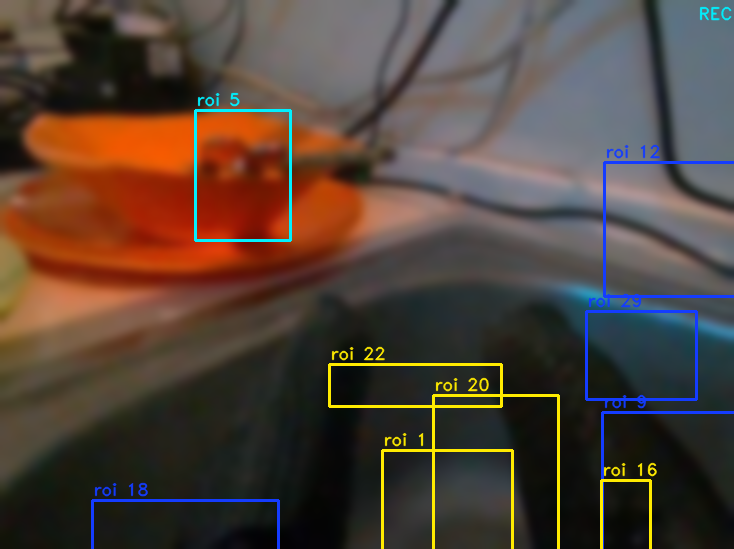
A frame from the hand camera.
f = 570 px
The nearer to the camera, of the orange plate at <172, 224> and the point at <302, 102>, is the orange plate at <172, 224>.
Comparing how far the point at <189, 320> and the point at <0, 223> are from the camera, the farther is the point at <0, 223>.
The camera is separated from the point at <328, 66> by 54.0 centimetres.
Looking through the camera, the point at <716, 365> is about 28.7 centimetres away.
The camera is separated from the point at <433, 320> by 33.2 centimetres.
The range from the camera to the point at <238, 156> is 29.0 centimetres.
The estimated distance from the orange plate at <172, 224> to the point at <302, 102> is 29.2 centimetres.
